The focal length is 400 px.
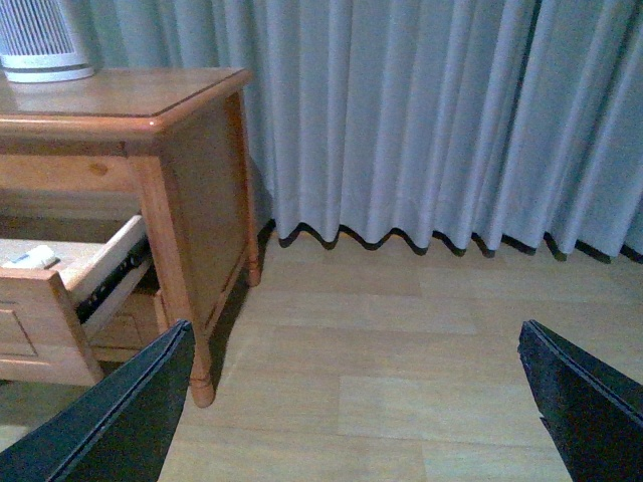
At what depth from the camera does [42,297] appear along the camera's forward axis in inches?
13.54

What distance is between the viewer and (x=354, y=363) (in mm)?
789

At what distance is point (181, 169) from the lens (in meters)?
0.506

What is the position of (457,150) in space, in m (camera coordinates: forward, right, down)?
(1.000, 0.340, -0.240)

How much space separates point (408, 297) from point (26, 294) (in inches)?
30.93

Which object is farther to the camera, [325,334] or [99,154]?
[325,334]

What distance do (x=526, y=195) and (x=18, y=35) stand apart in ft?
3.655

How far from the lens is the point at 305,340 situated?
0.839 meters

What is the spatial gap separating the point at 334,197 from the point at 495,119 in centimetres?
42.8

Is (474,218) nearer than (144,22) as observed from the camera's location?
No

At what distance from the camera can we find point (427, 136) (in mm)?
968

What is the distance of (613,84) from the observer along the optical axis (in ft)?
2.865

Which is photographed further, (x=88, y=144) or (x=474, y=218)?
(x=474, y=218)

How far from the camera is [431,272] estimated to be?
3.467 feet

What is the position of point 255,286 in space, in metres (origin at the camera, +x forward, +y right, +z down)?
(0.999, -0.165, 0.102)

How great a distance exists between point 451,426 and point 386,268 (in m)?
0.472

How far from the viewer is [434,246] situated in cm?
116.8

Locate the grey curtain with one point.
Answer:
(421, 122)
